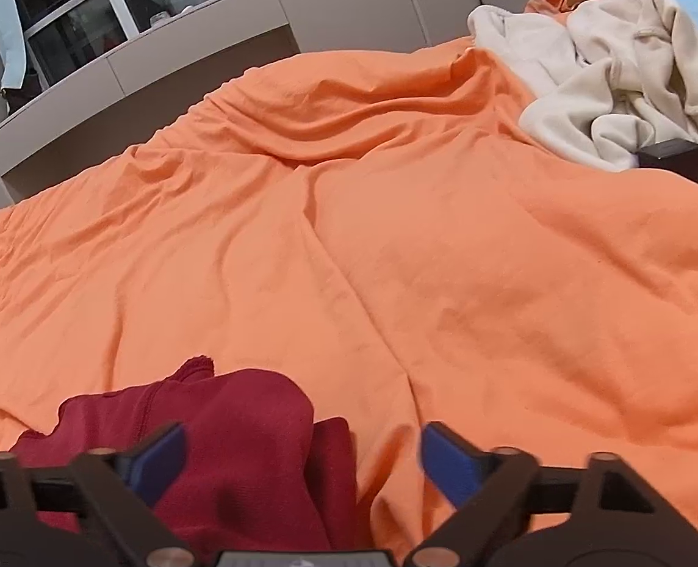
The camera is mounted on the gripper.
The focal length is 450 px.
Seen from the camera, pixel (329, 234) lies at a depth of 40.0 cm.
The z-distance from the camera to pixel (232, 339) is 35.3 cm.
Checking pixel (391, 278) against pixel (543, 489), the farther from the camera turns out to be pixel (391, 278).
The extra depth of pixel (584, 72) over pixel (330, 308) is 8.1 cm.
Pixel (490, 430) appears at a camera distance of 21.3 cm.
